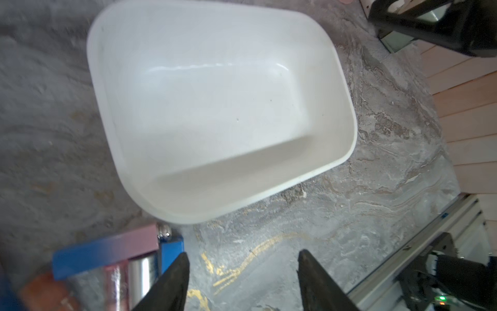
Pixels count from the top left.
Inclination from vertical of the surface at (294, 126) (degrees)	89°
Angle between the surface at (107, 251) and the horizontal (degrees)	2°
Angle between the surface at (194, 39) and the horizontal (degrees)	79°
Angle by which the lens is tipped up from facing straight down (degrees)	26°
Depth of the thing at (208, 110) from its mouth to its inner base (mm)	63 millimetres
